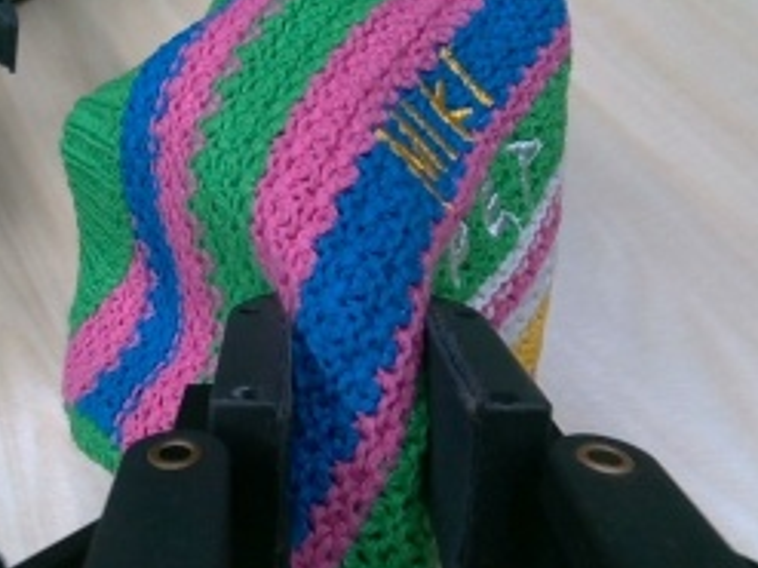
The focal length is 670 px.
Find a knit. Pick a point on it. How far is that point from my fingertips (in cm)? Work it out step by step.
Where the fingertips would meet: pixel (336, 349), depth ≈ 11.2 cm
Knit: pixel (314, 158), depth ≈ 10.1 cm
Forward = object depth − fingertip depth = 10.1 − 11.2 = -1.1 cm
Right of the fingertips ≈ -0.4 cm
Down from the fingertips ≈ -3.0 cm
Total distance = √(forward² + right² + down²) = √((-1.1)² + (-0.4)² + (-3.0)²) = 3.2 cm
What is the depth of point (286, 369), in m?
0.082
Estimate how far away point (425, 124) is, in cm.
10.4
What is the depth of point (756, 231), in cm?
20.1
